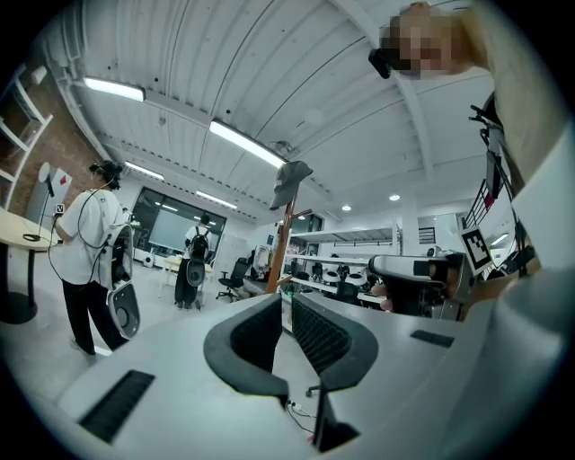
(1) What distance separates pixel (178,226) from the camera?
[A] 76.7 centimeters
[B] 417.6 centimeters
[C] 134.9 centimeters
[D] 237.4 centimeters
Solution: B
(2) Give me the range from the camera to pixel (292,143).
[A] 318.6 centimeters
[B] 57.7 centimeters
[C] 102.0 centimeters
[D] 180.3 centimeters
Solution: D
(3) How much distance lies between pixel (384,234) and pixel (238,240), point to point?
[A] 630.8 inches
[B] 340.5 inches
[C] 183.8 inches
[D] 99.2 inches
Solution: C
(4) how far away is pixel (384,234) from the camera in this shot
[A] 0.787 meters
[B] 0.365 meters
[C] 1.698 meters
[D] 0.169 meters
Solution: C
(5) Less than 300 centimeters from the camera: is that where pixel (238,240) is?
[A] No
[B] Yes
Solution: A
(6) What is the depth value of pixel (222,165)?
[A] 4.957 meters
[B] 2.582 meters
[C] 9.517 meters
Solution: B
